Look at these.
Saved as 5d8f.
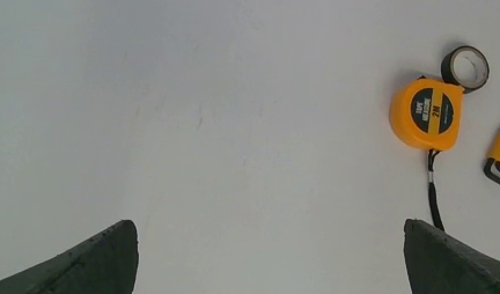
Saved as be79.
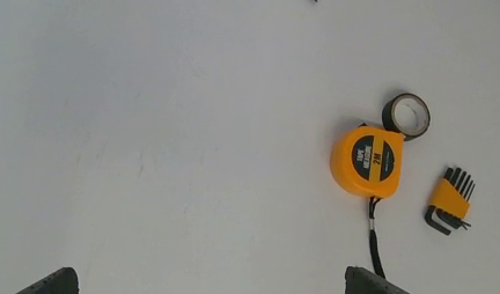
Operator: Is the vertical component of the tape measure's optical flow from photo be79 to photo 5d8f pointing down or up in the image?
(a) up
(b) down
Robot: a
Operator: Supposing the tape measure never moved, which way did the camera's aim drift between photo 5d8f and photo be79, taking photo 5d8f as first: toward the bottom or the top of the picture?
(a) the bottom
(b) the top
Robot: b
